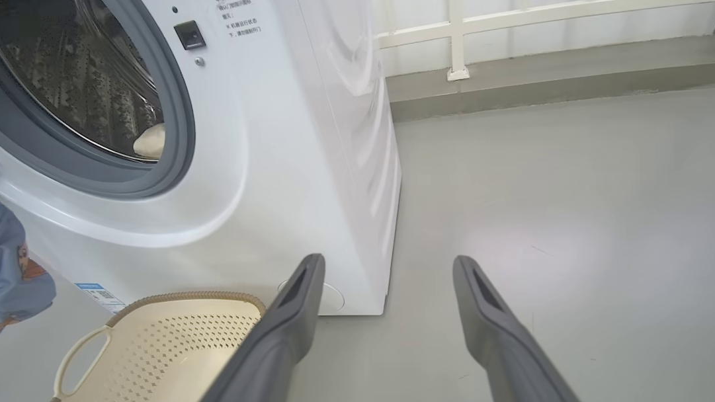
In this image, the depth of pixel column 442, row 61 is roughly one hundred eleven centimetres.
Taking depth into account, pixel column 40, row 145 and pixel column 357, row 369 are fifty-four centimetres apart.
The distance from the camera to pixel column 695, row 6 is eighty-nine centimetres.
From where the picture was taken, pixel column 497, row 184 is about seventy-three centimetres away.
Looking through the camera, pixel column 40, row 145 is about forty-four centimetres away.
